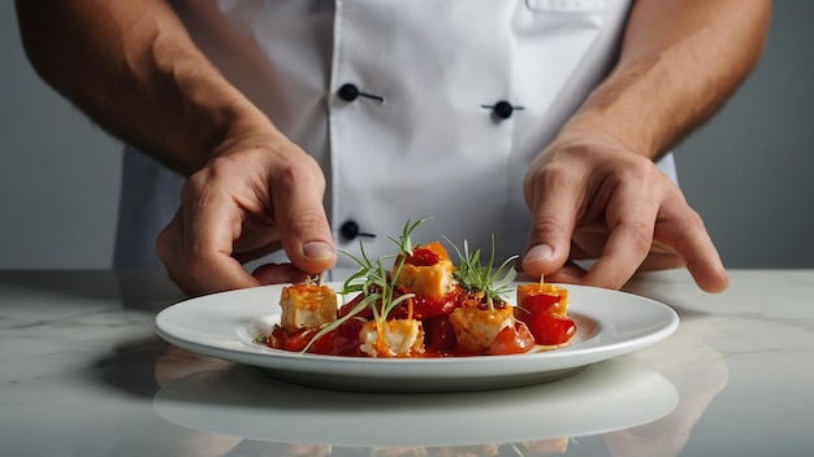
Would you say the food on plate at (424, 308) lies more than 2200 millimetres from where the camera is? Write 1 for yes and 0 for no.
0

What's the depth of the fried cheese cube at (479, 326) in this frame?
954 millimetres

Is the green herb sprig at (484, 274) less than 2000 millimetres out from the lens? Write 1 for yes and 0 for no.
1

